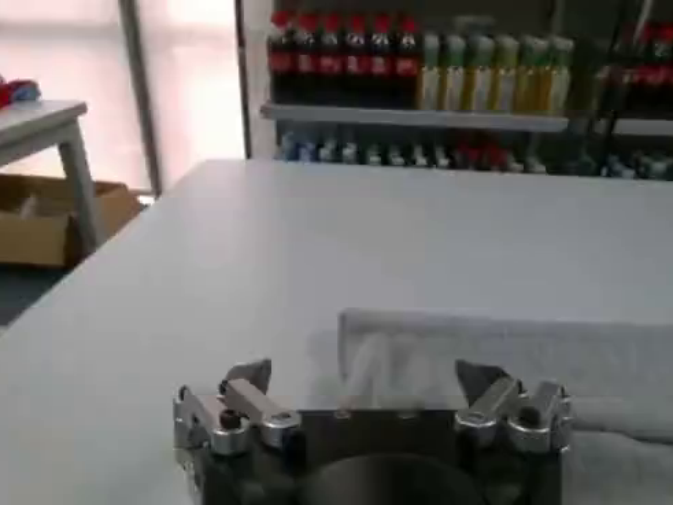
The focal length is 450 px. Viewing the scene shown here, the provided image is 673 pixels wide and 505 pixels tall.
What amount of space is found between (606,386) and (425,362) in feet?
0.365

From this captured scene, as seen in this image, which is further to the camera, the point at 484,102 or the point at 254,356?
the point at 484,102

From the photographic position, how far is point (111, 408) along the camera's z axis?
25.7cm

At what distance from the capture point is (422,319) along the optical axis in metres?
0.336

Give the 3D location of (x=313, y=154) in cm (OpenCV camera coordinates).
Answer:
(-7.3, -30.8, 142.7)

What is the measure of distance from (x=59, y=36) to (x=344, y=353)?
2.175 m

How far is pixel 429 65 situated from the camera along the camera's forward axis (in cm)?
127.1

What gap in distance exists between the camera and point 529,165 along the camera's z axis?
1.404 meters

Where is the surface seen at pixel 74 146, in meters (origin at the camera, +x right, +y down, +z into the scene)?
(-0.601, -0.244, 1.037)

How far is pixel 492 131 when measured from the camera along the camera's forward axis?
4.875ft

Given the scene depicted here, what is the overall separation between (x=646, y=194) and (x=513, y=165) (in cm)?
82.8

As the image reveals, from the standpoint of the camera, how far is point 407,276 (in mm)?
390

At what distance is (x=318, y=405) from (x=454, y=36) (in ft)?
4.215

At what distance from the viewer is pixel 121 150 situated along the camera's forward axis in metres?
2.070

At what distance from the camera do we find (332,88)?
4.381 ft

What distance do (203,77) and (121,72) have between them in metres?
0.369

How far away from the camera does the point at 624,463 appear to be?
22.6 centimetres

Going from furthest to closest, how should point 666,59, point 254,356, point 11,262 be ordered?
1. point 11,262
2. point 666,59
3. point 254,356

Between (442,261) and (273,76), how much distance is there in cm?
108.3

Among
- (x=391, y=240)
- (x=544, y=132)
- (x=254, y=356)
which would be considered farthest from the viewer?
(x=544, y=132)

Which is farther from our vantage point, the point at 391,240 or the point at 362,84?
the point at 362,84

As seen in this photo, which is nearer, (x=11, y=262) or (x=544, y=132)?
(x=544, y=132)

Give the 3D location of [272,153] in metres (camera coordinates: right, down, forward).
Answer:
(-0.206, -0.319, 1.459)
